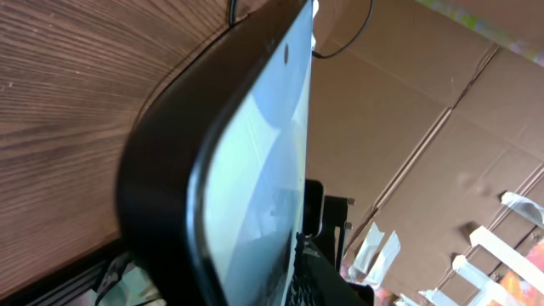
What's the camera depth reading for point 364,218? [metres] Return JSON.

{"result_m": 0.932}

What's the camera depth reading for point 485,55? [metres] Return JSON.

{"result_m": 0.797}

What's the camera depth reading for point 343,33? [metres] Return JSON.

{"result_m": 0.889}

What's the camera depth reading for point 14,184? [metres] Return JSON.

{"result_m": 0.214}

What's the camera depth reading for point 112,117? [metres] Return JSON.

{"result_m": 0.266}

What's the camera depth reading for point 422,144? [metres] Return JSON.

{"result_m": 0.860}

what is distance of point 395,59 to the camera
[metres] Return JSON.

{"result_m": 0.855}

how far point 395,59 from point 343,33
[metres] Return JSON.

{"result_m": 0.184}

